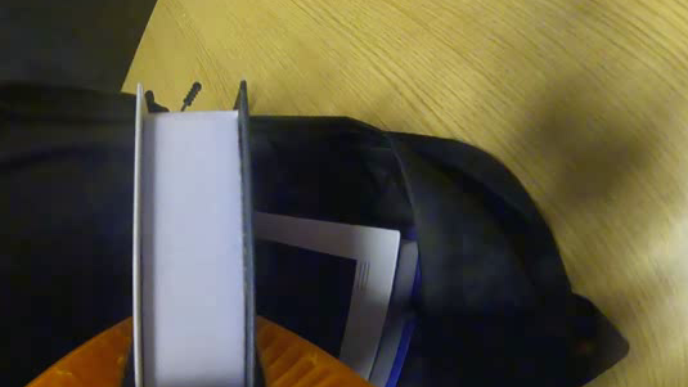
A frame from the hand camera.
Q1. Tell me the distance from the viewpoint to the point at [185, 278]. (Unit: cm) Reply in plain English.
A1. The photo places the point at [185, 278] at a depth of 11.2 cm.

Q2. At what distance from the camera does the point at [192, 21] appear? (Unit: cm) Reply in plain English.
A2. The point at [192, 21] sits 43.7 cm from the camera.

Q3. How far does the point at [396, 127] lie from the point of view of this shot? (Unit: cm) Reply in plain English.
A3. Measured from the camera, the point at [396, 127] is 26.0 cm away.

Q4. Please tell me the depth of the point at [291, 44] as seen from the camera. (Unit: cm) Reply in plain English.
A4. The point at [291, 44] is at a depth of 32.4 cm.

Q5. distance from camera to the point at [395, 300]? (Unit: cm) Reply in plain English.
A5. In camera coordinates, the point at [395, 300] has a depth of 21.2 cm.

Q6. In the actual world, the point at [94, 351] is how far from the point at [396, 127]? (Unit: cm) Reply in plain English.
A6. The 3D distance between the point at [94, 351] and the point at [396, 127] comes to 21.6 cm.

